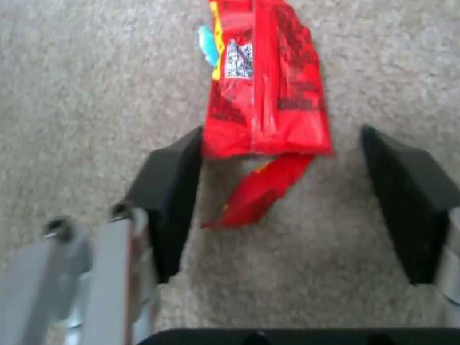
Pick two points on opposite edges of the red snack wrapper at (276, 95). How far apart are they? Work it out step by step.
Actual span ≈ 5.1 cm
Edges: (209, 105), (322, 89)
Apparent span = √((322 − 209)² + (105 − 89)²) = 114 px
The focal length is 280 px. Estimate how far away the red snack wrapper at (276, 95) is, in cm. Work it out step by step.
Depth = focal length × actual span ÷ apparent span = 280 × 5.1 ÷ 114 = 12.5 cm
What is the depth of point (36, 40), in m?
0.152
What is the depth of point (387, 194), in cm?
10.2
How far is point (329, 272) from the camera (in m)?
0.112
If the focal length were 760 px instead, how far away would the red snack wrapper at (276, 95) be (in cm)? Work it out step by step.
Depth = focal length × actual span ÷ apparent span = 760 × 5.1 ÷ 114 = 34.0 cm
